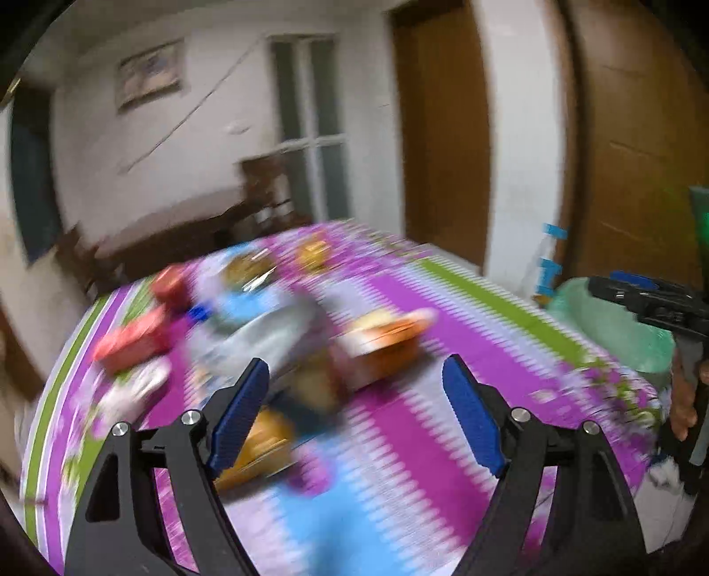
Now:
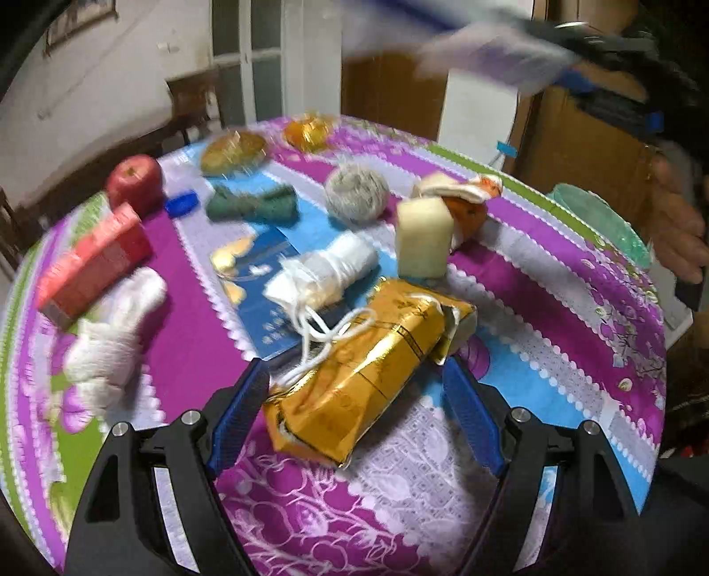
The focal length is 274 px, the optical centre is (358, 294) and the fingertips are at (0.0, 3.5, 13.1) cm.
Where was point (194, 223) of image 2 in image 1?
[200, 332]
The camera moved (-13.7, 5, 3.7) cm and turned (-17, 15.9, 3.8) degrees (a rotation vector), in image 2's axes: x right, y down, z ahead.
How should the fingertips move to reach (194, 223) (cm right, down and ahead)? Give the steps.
Match in image 1: (200, 332)
Lens distortion: significant, but it mostly cancels in the depth
With the camera's turn undone = (200, 332) rotated by (17, -15.9, -3.8) degrees = (77, 265)
Parallax in x = 77 - 194 = -117 px
Pixels from centre = 77 - 358 = -281 px
Depth = (focal length × move right - pixels from centre × move ahead) / parallax = (274 × (-13.7) - (-281) × 3.7) / (-117) = (-3753.8 - (-1039.7)) / (-117) = -2714.1 / (-117) = 23.2 cm
Right of the camera ≈ -16.4 cm
Down from the camera ≈ -7.1 cm
From the fingertips = (right, down, depth) - fingertips = (-16.4, -7.1, 23.2) - (0.0, 3.5, 13.1) = (-16.4, -10.6, 10.1) cm
Between the fingers? no
